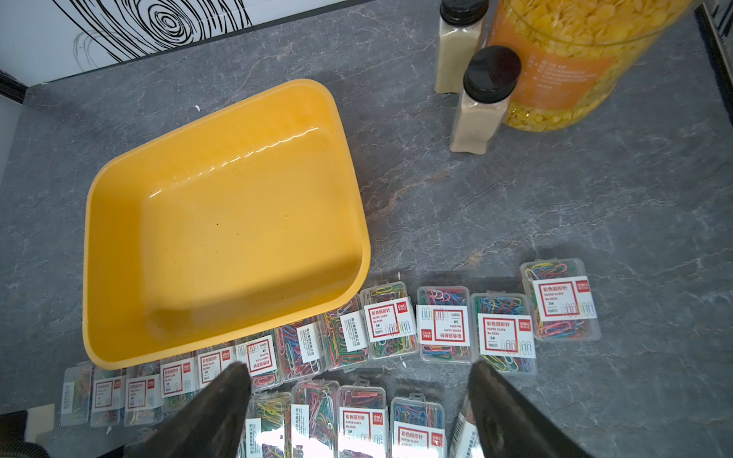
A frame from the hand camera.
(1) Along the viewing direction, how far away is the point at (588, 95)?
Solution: Its depth is about 0.236 m.
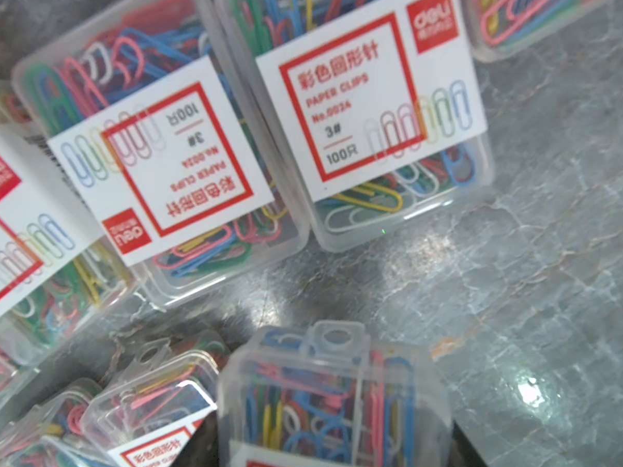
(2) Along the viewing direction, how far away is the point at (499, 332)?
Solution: Its depth is about 0.136 m.
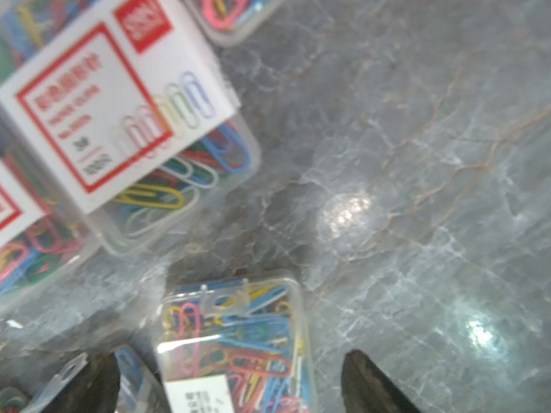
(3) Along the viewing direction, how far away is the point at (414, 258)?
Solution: Its depth is about 0.122 m.
